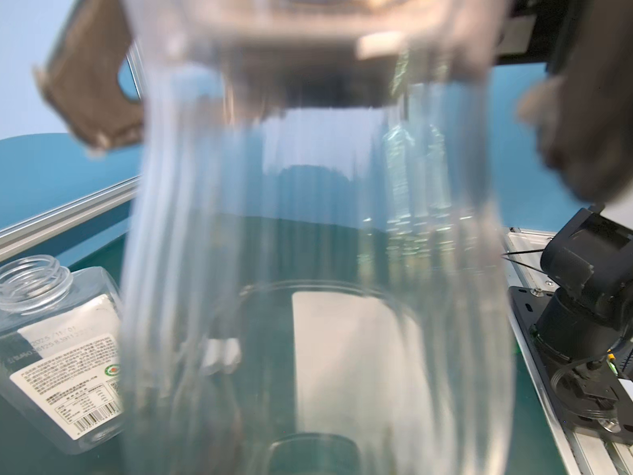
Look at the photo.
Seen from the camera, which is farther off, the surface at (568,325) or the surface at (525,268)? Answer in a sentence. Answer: The surface at (525,268) is further.
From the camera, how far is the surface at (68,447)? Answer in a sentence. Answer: That's 0.207 meters.
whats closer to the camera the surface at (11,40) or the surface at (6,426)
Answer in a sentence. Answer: That would be the surface at (6,426).
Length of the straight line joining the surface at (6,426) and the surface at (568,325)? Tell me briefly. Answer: Close to 0.559 meters.
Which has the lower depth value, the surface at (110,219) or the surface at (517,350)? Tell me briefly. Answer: Closer: the surface at (517,350)
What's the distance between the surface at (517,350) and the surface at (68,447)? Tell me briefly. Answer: About 0.450 meters.
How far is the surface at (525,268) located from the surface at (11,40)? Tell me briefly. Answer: Straight line: 0.807 meters.
